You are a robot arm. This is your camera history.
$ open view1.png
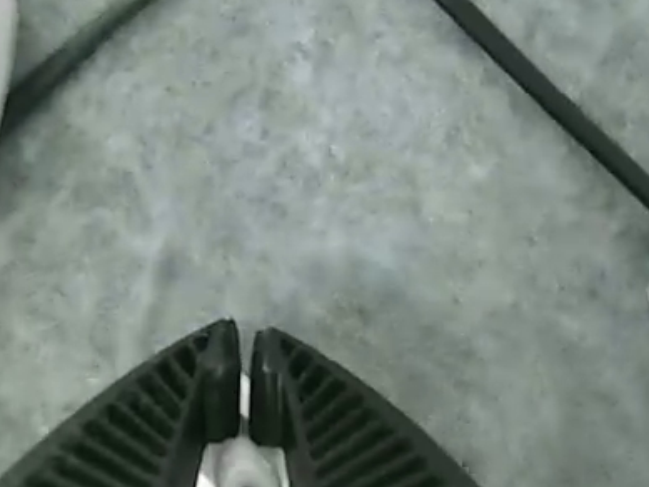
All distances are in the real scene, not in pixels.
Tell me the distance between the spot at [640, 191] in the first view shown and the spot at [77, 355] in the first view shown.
Roughly 0.124 meters
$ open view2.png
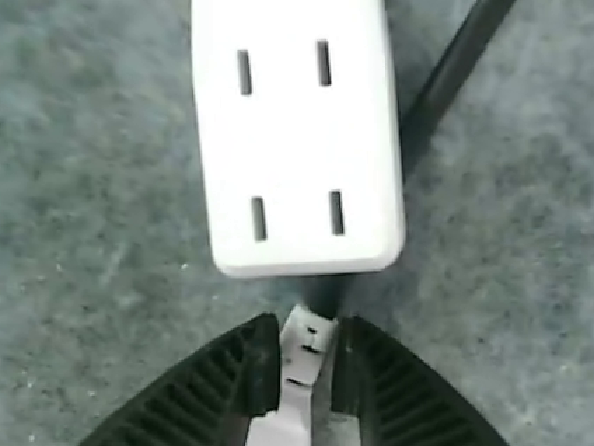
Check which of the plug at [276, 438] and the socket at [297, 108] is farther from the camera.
The plug
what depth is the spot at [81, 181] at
Roughly 0.126 meters
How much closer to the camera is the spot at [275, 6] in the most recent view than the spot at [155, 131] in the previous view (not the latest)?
0.061 meters
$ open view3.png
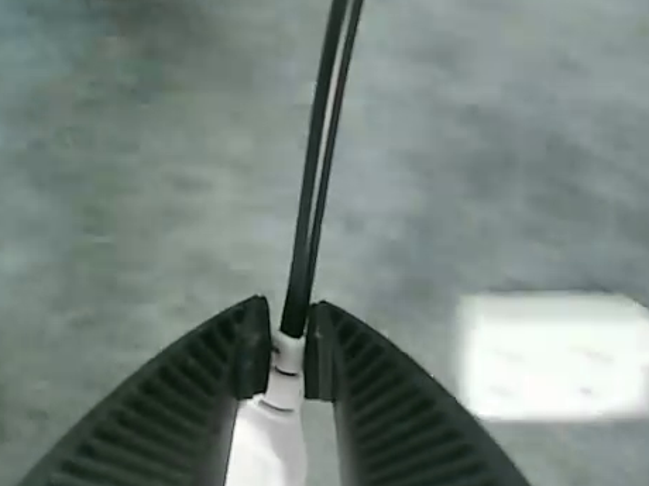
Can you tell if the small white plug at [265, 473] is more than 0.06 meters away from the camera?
Yes
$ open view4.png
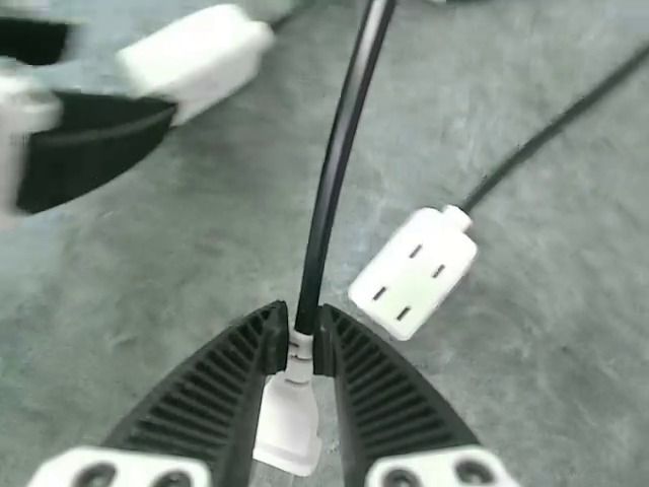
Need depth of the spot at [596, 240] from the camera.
Roughly 0.201 meters
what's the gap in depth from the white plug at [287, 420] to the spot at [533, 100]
Roughly 0.069 meters
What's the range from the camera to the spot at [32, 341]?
Roughly 0.196 meters
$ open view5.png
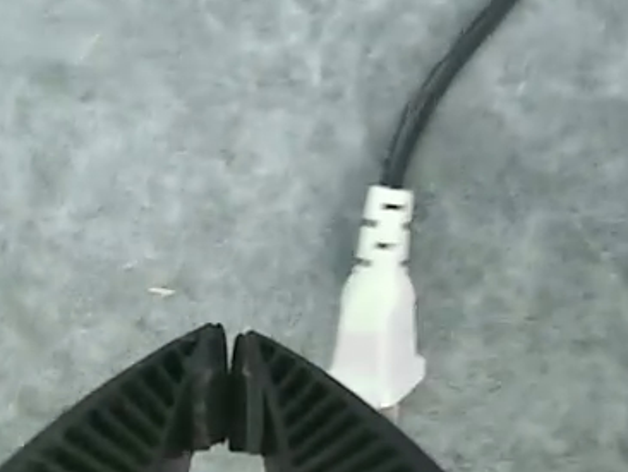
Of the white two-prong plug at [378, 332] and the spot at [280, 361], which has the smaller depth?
The spot at [280, 361]
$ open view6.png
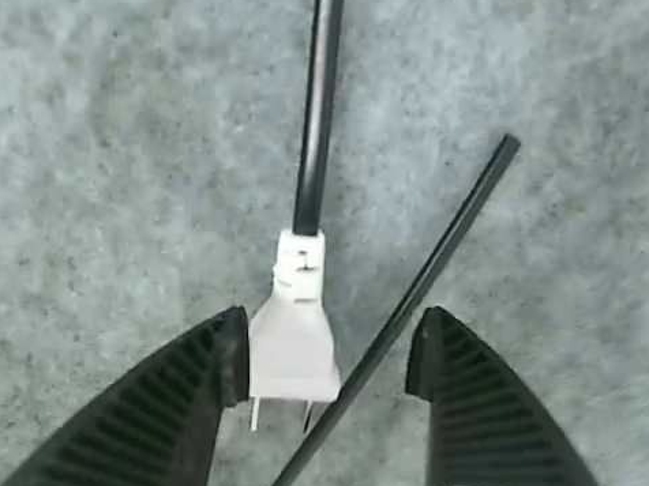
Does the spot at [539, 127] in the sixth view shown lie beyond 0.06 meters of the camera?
Yes
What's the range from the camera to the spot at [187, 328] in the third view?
Roughly 0.193 meters
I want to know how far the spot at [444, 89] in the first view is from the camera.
Roughly 0.164 meters
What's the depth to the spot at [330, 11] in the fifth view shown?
Roughly 0.135 meters
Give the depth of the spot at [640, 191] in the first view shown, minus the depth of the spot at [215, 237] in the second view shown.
0.064 meters
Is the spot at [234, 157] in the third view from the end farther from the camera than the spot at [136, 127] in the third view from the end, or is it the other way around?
The spot at [234, 157] in the third view from the end
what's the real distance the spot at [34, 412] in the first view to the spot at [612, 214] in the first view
Roughly 0.130 meters
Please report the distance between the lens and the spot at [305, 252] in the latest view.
Roughly 0.132 meters
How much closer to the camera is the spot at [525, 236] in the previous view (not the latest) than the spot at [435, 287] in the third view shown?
0.032 meters
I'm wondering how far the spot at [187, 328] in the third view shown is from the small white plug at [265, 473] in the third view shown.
Roughly 0.069 meters
